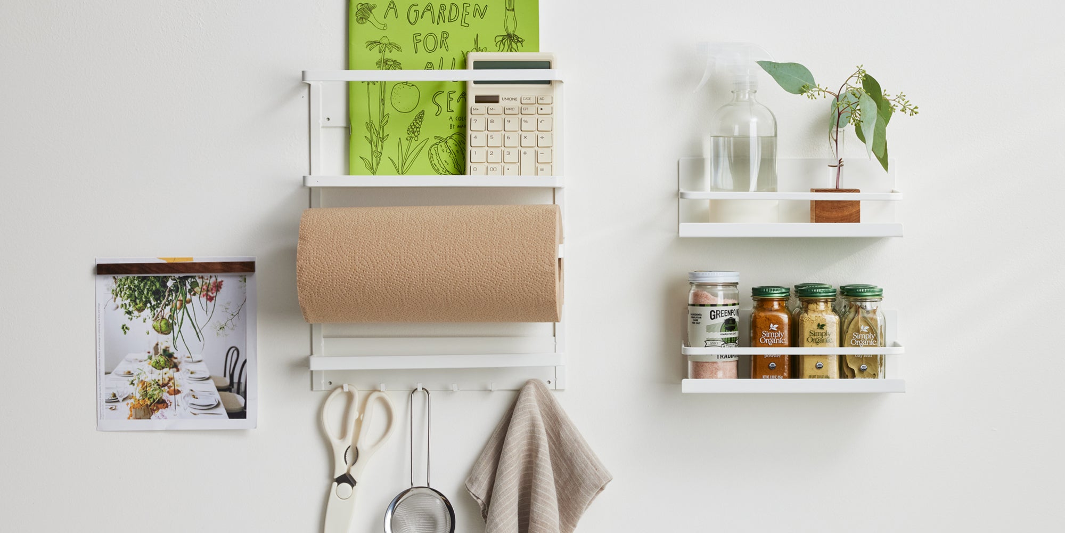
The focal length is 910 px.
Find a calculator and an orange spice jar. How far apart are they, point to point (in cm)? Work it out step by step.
Calculator: at (513, 118), depth ~ 102.2 cm
Orange spice jar: at (770, 331), depth ~ 99.1 cm
Gap in the image plane ~ 36.6 cm
Depth gap = 102.2 - 99.1 = 3.1 cm
Straight-line distance = sqrt(gap in the image plane**2 + depth gap**2) = sqrt(36.6**2 + 3.1**2) = 36.7 cm
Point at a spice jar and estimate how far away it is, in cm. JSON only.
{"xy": [712, 323], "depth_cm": 98.6}
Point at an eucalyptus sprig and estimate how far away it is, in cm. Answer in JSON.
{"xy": [846, 105], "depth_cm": 100.9}
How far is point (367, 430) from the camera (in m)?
1.045
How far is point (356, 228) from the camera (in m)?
0.941
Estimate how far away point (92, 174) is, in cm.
105.1
